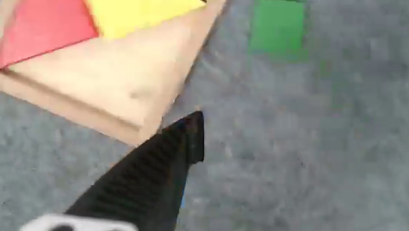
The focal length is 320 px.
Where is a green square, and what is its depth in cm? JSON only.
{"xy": [276, 26], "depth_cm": 22.5}
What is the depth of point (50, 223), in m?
0.072
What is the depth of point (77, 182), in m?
0.243
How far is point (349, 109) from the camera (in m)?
0.258
